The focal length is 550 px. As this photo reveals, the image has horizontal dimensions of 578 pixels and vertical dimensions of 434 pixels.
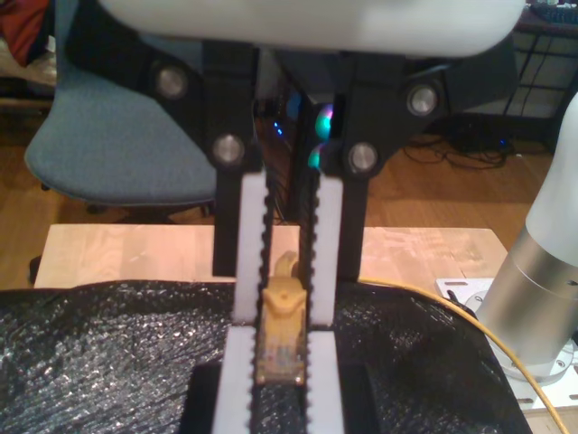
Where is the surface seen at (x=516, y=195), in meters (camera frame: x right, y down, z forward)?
(0.979, -0.110, 2.404)

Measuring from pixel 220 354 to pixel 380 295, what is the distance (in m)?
0.189

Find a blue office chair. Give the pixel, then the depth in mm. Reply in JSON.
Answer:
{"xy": [117, 136], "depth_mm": 1388}

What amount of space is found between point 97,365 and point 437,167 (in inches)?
86.97

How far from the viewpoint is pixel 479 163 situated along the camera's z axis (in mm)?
2580

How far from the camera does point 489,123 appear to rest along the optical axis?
2.700 m

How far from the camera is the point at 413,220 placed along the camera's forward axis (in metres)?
2.169

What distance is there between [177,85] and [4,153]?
227.4 cm

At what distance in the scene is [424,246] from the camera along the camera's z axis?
79.6 cm

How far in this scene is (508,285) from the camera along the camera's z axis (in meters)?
0.601

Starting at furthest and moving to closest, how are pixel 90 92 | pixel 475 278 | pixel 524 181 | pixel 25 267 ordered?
pixel 524 181 → pixel 25 267 → pixel 90 92 → pixel 475 278

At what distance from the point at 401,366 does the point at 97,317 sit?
0.951ft

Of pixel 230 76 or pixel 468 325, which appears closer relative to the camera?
pixel 230 76

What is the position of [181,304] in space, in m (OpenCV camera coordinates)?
(-0.107, 0.082, 0.547)

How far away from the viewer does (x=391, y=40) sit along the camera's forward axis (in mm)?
109

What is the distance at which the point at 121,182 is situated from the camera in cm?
125.8

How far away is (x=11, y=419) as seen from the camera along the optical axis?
0.441 m

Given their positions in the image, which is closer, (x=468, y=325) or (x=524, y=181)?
(x=468, y=325)
